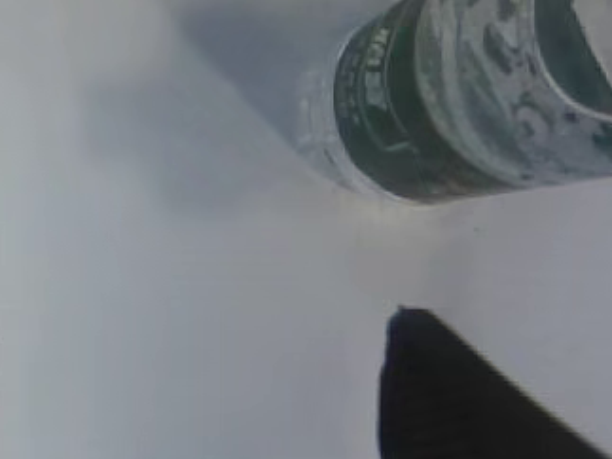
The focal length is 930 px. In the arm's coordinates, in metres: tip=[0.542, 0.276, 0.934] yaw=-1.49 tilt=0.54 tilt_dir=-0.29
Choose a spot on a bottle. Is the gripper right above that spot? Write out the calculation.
Bottle: at (601, 35)
Spot straight below the gripper: (62, 310)
Gap right in the image ≈ 0.083 m
Gap up in the image ≈ 0.057 m
Image right, in the arm's axes = (cos(yaw), sin(yaw)) = (cos(-1.49), sin(-1.49)) = (0.081, -0.997)
Image up, in the arm's axes = (-sin(yaw), cos(yaw)) = (0.997, 0.081)
Move = gap right × image right + gap up × image up = 0.083 × (0.081, -0.997) + 0.057 × (0.997, 0.081) = (0.064, -0.078) m
Goal = tip + move = (0.542, 0.276) + (0.064, -0.078) = (0.606, 0.198) m
Distance to move = √(0.064² + (-0.078)²) = 0.101 m
Lined up (within 0.02 m)? 0.101 ≥ 0.02, so no
